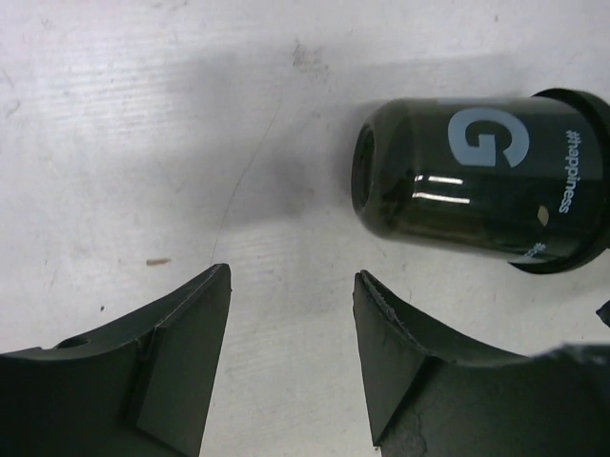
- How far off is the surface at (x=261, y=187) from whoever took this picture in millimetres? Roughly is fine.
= 209
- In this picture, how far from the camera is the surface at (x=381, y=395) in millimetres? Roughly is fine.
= 93
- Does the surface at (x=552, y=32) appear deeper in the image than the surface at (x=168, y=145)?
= Yes.
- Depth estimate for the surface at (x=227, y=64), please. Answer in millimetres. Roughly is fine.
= 186
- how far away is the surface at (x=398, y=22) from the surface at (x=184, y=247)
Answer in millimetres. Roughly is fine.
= 170
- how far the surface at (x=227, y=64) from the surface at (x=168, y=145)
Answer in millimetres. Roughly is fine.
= 50
